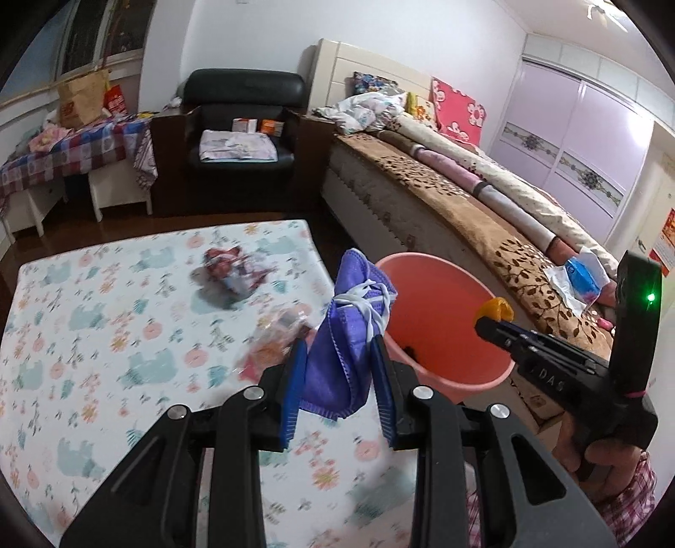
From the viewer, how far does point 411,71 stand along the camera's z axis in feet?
5.02

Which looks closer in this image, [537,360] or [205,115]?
[537,360]

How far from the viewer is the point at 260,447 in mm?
66

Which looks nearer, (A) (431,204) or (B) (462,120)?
(A) (431,204)

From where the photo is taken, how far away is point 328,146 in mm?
1219

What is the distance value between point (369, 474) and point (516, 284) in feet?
1.72

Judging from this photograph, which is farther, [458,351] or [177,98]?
[177,98]

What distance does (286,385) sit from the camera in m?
0.09

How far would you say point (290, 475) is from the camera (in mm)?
159

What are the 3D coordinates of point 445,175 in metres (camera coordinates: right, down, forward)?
(0.437, -0.416, 0.937)

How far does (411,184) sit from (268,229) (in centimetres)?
58.1

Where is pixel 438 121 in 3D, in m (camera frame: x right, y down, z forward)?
(0.842, -1.314, 1.767)

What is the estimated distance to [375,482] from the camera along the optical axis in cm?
16.6

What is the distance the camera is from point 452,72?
166.5 centimetres

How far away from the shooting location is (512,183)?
0.75m

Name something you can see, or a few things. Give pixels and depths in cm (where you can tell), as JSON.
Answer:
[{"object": "checked side table", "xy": [72, 148]}, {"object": "crumpled purple face mask", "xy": [350, 329], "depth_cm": 11.8}, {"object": "black armchair", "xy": [243, 90], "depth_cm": 122.2}, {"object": "clear plastic wrapper", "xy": [274, 337]}, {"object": "pink bin", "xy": [439, 367]}, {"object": "peel", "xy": [496, 308], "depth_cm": 19.7}]

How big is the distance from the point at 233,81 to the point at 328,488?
6.026 ft

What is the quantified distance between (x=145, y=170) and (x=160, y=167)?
8.2cm
